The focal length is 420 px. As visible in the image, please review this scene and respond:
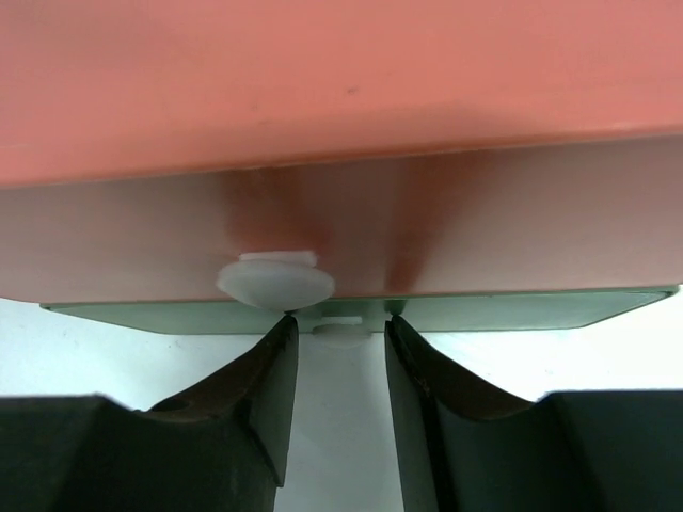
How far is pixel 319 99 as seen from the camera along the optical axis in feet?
0.172

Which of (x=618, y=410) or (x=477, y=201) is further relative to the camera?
(x=477, y=201)

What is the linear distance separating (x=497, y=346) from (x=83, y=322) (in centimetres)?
19.9

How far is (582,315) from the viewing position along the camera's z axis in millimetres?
139

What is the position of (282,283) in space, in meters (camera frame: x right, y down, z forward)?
(-0.013, 0.005, 0.082)

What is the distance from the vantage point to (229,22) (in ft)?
0.193

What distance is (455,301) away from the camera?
118 millimetres

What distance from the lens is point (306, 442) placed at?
0.174 meters

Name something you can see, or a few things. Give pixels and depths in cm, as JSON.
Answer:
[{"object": "white knob", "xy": [275, 282], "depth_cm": 8.2}, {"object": "dark green drawer", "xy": [534, 309], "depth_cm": 12.9}]

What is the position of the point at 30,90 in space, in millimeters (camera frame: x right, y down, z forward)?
(-46, -25, 61)

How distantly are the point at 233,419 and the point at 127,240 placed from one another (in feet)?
0.123

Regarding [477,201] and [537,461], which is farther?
[477,201]

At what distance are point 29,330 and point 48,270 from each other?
15.9 cm

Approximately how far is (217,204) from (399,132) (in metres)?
0.029

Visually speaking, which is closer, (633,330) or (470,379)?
(470,379)

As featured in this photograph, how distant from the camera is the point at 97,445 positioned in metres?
0.035

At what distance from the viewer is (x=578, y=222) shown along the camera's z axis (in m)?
0.067

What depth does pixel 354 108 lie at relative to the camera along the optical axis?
5.1 cm
